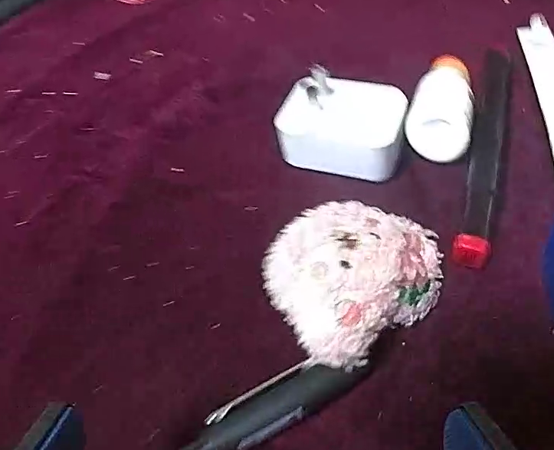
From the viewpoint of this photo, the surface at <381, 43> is 10.5 inches away.
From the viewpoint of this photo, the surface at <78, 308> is 7.0 inches away.
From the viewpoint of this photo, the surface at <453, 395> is 5.3 inches away.
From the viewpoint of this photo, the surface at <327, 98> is 7.8 inches away.
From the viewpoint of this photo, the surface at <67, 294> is 7.3 inches away.
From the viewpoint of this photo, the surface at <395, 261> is 5.5 inches away.
